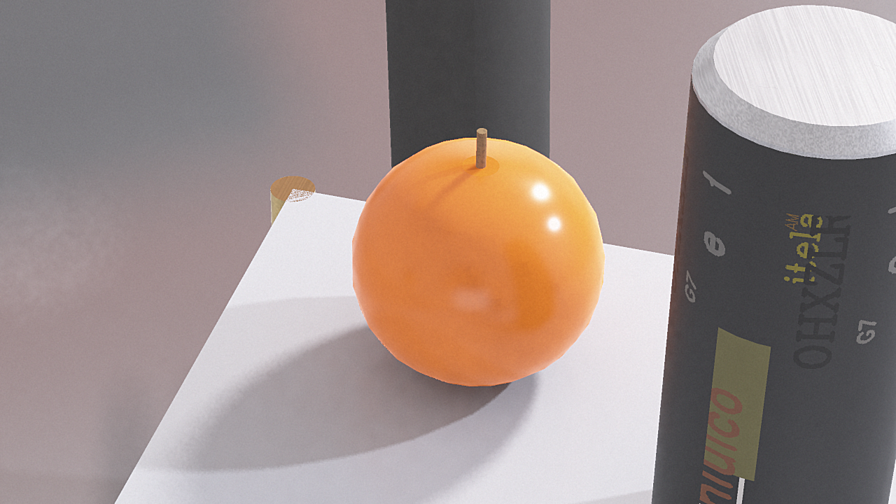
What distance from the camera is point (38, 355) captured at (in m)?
1.37

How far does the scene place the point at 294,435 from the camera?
59.6 centimetres

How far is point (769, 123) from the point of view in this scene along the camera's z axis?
1.544ft

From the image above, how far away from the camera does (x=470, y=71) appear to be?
1.05m

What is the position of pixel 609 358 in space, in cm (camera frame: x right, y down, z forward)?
(4.1, 2.7, 62.2)

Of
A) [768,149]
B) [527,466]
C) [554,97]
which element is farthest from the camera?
[554,97]

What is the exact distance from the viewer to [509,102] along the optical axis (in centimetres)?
106.0

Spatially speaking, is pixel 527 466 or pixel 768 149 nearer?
pixel 768 149

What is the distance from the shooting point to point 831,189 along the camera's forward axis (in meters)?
0.47

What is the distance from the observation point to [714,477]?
1.721 ft

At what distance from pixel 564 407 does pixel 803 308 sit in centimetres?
12.7

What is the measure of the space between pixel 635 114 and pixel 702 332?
107.8cm

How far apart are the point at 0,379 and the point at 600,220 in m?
0.38

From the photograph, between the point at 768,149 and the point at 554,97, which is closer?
the point at 768,149

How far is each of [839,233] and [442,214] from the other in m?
0.13

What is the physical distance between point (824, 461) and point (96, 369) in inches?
35.03

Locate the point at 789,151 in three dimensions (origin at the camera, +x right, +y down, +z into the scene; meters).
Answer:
(0.066, -0.019, 0.469)

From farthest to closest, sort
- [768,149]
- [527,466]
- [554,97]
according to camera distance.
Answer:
[554,97]
[527,466]
[768,149]

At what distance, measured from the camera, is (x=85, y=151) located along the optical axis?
1.53 meters

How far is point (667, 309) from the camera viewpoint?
0.64m

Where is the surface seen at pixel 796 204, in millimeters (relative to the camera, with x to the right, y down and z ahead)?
(68, -9, 475)

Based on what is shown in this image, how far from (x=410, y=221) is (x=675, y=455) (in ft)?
0.30

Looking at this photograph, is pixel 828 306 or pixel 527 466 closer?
pixel 828 306
